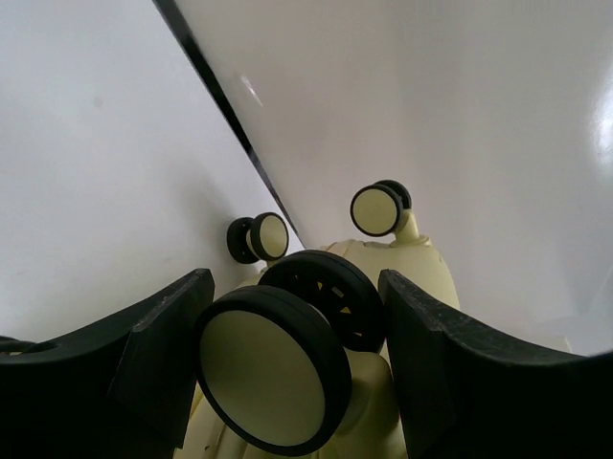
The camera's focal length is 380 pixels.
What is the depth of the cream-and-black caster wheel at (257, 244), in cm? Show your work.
Physical size ≈ 4.6 cm
Opposite edges: (254, 218), (260, 259)
Size in the image = √((260 − 254)² + (259 − 218)²) = 41 px
Distance from the camera = focal length × physical size / size in the image = 380 × 4.6 / 41 = 42.6 cm
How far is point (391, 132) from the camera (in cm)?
49.2
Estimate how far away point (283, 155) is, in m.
0.534
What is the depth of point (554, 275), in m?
0.712
